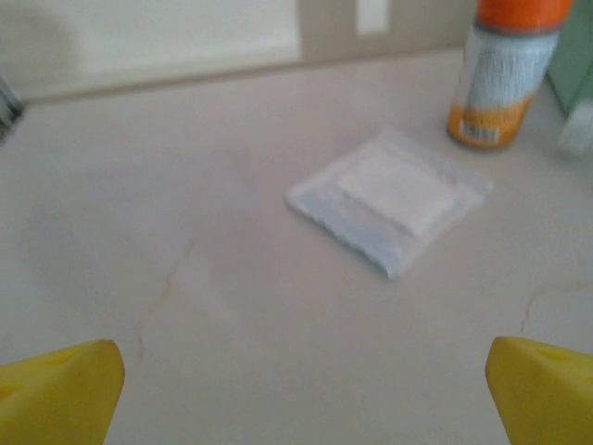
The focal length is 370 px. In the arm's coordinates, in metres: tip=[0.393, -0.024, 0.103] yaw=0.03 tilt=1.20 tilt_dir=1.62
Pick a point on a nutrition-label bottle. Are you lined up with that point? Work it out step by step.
Nutrition-label bottle: at (511, 44)
Going straight down, the gripper lands at: (319, 442)
Error right in the picture ~ 0.129 m
Error up in the picture ~ 0.189 m
Picture right, in the arm's axes = (cos(yaw), sin(yaw)) = (cos(0.03), sin(0.03)) = (1.000, 0.030)
Picture up, in the arm's axes = (-sin(yaw), cos(yaw)) = (-0.030, 1.000)
Move = error right * picture right + error up * picture up = 0.129 * (1.000, 0.030) + 0.189 * (-0.030, 1.000) = (0.123, 0.193) m
New position = tip + move = (0.393, -0.024) + (0.123, 0.193) = (0.516, 0.169) m
Length of the move = sqrt(0.123**2 + 0.193**2) = 0.229 m
Lined up (within 0.02 m)? 0.229 >= 0.02, so no
